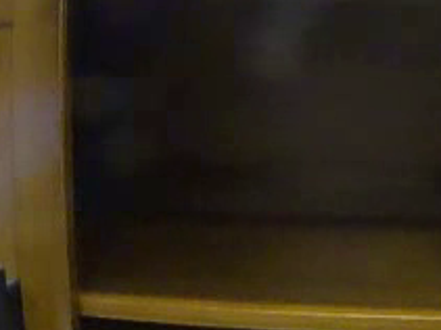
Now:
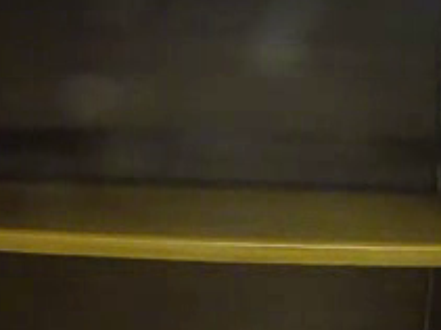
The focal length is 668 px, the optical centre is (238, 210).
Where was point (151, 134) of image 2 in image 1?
[172, 165]
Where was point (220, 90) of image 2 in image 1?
[241, 118]
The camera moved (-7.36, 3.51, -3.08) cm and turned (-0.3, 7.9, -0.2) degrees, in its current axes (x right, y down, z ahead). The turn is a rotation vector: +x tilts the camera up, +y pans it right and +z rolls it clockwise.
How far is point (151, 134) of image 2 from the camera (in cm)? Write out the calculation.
In image 1: (172, 165)
Lens distortion: too large to triangulate
Estimated depth ≈ 74.0 cm
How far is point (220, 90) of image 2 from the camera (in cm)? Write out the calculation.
In image 1: (241, 118)
Lens distortion: too large to triangulate
Estimated depth ≈ 72.6 cm
